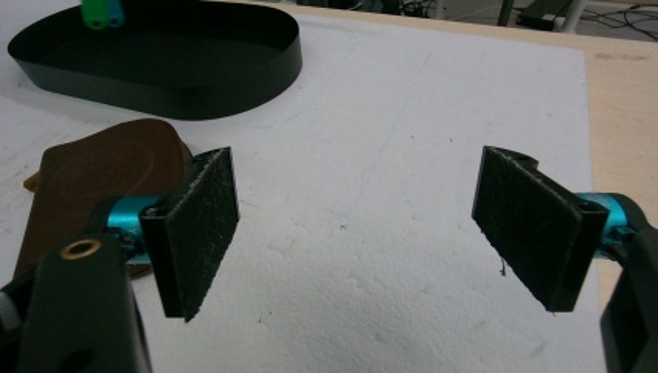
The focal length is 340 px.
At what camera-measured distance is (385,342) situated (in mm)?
140

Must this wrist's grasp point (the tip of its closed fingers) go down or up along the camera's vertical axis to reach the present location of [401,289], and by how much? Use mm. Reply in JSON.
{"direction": "down", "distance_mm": 39}

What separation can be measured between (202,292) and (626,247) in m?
0.098

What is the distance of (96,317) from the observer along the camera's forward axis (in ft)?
0.165

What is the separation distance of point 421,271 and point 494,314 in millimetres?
35

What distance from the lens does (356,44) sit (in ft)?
1.083

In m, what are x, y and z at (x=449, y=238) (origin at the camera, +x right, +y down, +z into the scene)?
(0.062, 0.026, 0.171)

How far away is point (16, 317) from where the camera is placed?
61 millimetres

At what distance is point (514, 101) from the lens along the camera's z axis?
24.3cm

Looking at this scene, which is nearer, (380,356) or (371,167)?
(380,356)

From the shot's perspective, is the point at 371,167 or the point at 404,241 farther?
the point at 371,167

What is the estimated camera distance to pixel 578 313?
0.141 metres

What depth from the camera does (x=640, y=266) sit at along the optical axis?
6.4 centimetres

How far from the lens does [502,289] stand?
151 mm

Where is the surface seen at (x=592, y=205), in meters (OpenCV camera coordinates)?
(0.057, 0.004, 0.072)

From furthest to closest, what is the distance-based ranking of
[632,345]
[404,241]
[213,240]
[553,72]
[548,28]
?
[548,28]
[553,72]
[404,241]
[213,240]
[632,345]

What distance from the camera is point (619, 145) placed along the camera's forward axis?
205 mm

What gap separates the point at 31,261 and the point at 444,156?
22.0cm

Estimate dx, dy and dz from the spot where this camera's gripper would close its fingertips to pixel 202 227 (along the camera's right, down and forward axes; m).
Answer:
(-0.041, 0.002, -0.027)

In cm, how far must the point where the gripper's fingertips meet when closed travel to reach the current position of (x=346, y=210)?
7.6

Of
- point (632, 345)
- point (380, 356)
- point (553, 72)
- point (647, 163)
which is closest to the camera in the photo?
point (632, 345)

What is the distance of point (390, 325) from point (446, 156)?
0.373 ft

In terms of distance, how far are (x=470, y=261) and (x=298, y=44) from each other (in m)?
0.218

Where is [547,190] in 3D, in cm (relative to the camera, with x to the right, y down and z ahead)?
(5.2, 0.1, 7.9)

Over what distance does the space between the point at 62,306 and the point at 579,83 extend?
0.320 meters

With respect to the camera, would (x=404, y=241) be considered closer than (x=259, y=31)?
Yes

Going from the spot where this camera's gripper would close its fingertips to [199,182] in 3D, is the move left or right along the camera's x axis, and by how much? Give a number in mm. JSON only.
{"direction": "left", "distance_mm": 42}
